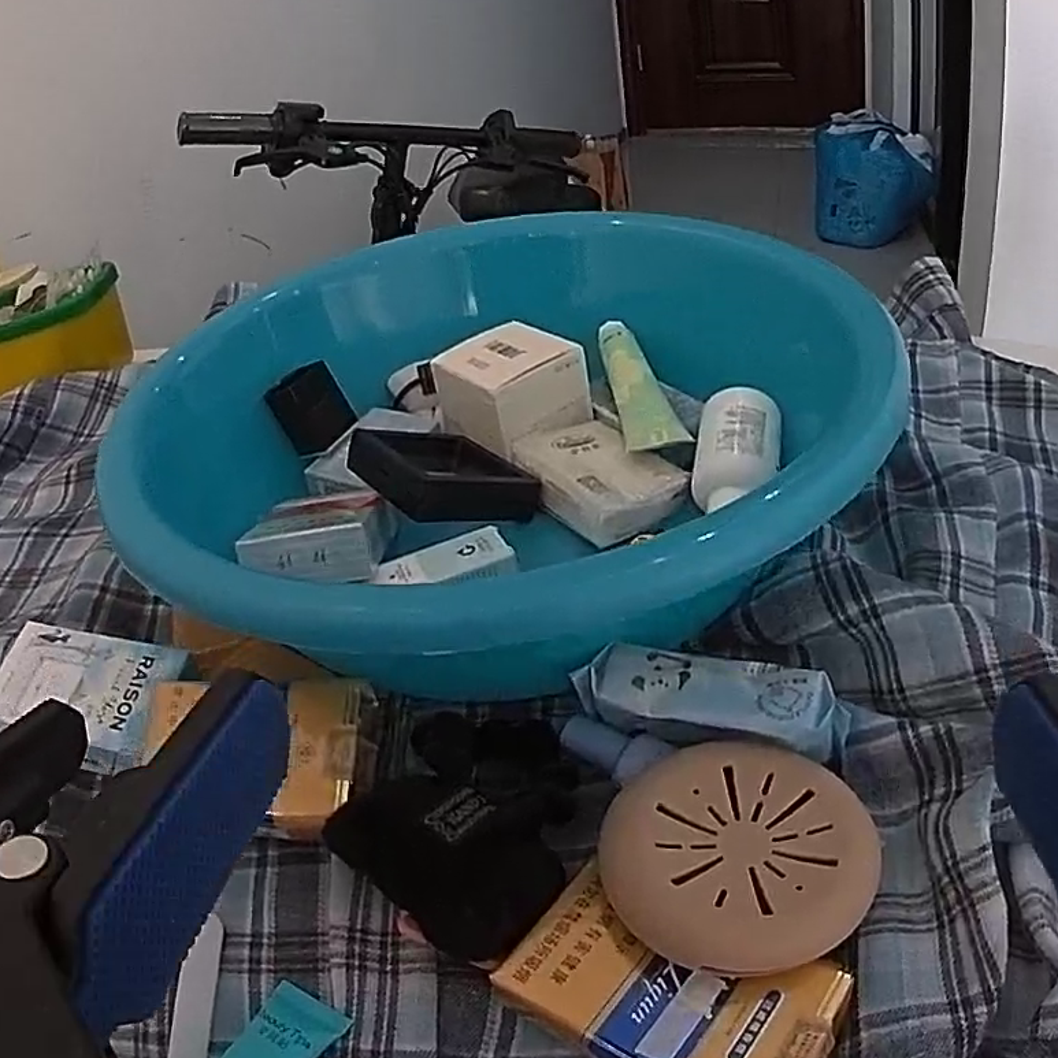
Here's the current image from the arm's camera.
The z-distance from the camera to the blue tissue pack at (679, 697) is 25.4 centimetres.
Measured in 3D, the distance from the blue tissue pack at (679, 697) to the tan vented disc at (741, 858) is 5.7 centimetres.
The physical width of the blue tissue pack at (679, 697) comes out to 2.7 centimetres.
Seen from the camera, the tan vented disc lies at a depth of 21.4 centimetres.
